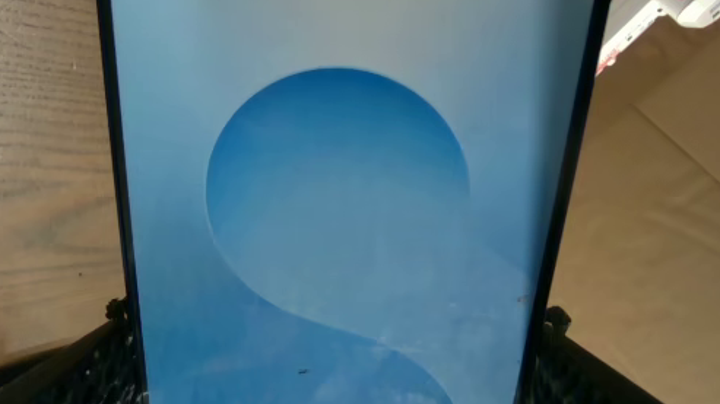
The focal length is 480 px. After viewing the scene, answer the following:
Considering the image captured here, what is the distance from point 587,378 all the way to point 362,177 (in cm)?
4.5

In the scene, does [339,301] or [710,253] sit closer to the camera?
[339,301]

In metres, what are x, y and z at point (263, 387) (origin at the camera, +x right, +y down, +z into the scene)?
(-0.018, 0.035, 0.090)

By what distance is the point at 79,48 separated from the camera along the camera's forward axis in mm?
165

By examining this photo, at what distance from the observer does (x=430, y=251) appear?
0.266 feet

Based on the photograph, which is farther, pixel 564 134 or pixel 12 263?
pixel 12 263

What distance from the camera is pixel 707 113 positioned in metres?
0.71

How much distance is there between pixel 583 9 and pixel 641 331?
34.09 inches

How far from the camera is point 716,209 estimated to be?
716 millimetres

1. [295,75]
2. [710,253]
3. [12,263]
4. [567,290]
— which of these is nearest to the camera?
[295,75]

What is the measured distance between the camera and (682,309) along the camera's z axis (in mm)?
751

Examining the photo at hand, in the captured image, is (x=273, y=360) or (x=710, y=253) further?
(x=710, y=253)

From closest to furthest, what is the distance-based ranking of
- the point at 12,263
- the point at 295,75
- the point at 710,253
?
the point at 295,75 < the point at 12,263 < the point at 710,253

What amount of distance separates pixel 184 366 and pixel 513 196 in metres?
0.07

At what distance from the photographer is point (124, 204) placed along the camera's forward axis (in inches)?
3.04

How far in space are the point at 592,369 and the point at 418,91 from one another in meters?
0.05

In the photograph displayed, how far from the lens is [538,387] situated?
0.09 meters

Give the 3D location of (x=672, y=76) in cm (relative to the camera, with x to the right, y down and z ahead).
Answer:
(47.3, -19.1, 73.3)

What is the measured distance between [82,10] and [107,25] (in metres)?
0.11

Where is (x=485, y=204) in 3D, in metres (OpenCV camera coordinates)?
(0.020, 0.000, 0.078)

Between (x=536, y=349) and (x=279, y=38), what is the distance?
0.229 ft

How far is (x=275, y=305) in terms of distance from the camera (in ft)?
0.28

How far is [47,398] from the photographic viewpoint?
0.06 metres
